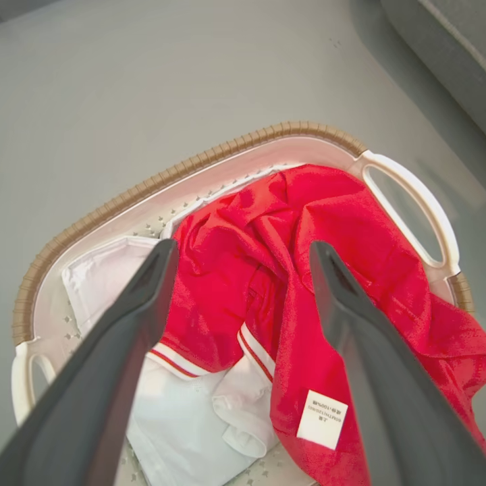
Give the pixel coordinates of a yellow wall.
Yellow wall not visible.
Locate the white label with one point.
(x=321, y=418)
